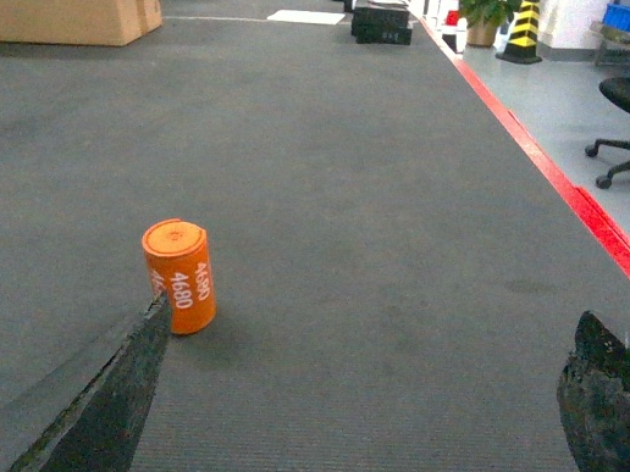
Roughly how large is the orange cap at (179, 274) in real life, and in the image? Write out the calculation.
Real size ≈ 9.0 cm
Opposite edges: (171, 218), (188, 333)
Size in the image = √((188 − 171)² + (333 − 218)²) = 116 px
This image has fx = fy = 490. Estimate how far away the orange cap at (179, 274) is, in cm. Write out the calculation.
Depth = focal length × real size / size in the image = 490 × 9.0 / 116 = 38.0 cm
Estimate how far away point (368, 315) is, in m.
0.405
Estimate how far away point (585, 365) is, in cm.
9.2
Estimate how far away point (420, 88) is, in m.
0.929
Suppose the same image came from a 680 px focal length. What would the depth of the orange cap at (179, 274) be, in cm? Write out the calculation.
Depth = focal length × real size / size in the image = 680 × 9.0 / 116 = 52.8 cm
